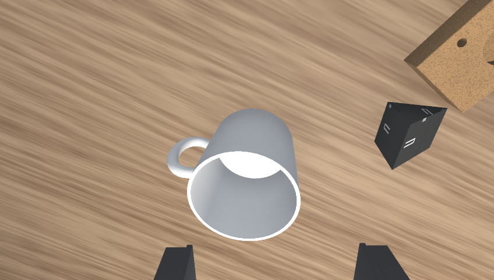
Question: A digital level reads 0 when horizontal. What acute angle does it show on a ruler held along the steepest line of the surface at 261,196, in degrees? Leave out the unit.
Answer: 88

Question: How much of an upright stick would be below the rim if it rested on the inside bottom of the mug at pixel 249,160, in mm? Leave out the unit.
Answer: 87

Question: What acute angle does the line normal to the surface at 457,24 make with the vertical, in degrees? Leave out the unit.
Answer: 90

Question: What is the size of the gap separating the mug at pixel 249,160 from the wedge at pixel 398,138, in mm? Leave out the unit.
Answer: 82

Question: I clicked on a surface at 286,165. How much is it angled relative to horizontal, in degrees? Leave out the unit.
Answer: 90

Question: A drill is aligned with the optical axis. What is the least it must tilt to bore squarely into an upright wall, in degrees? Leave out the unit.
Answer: 61

